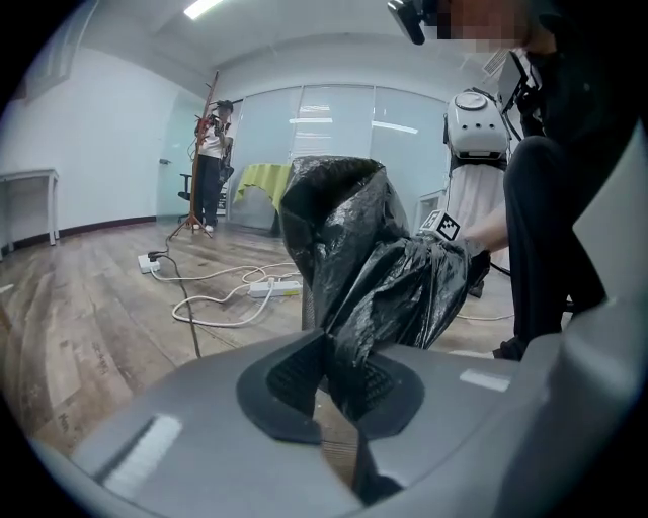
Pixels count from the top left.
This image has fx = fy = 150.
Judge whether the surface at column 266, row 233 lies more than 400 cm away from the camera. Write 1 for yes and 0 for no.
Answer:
0
